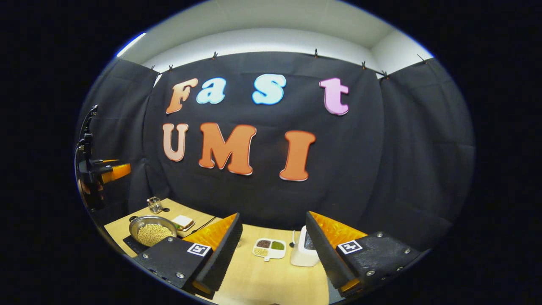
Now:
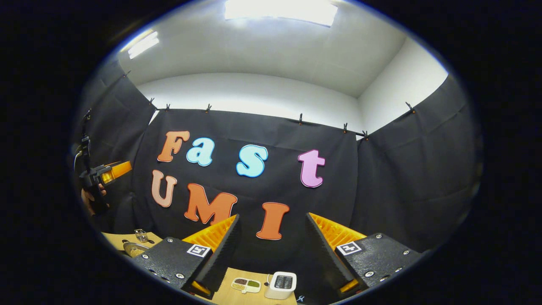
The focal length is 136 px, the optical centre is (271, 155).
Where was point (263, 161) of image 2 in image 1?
[282, 87]
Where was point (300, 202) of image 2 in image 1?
[327, 131]
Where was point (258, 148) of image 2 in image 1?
[274, 77]
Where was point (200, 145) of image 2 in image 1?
[211, 85]
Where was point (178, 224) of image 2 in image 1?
[192, 177]
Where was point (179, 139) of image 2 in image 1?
[187, 87]
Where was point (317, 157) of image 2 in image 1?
[339, 85]
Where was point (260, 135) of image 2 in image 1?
[275, 66]
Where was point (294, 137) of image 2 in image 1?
[312, 67]
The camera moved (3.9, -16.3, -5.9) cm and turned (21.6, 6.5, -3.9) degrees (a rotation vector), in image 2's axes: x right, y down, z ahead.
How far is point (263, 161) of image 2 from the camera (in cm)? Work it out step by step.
Match in image 1: (282, 87)
Lens distortion: too large to triangulate
Depth ≈ 75.3 cm
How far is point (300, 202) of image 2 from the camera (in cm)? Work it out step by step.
Match in image 1: (327, 131)
Lens distortion: too large to triangulate
Depth ≈ 69.8 cm
